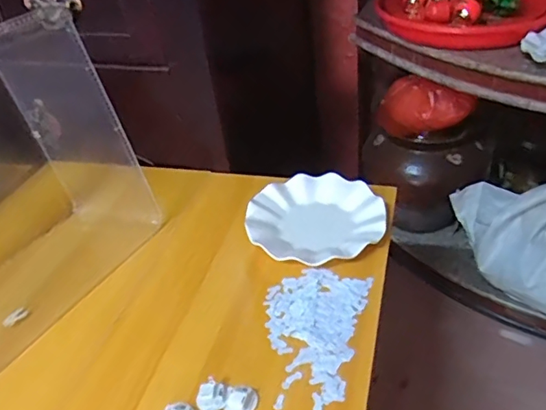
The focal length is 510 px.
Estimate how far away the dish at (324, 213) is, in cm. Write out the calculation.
Edges: (244, 221), (387, 217)
Actual size ~ 19.7 cm
Apparent size = sqrt((387 - 244)**2 + (221 - 217)**2) = 143 px
Depth = focal length * actual size / apparent size = 510 * 19.7 / 143 = 70.3 cm
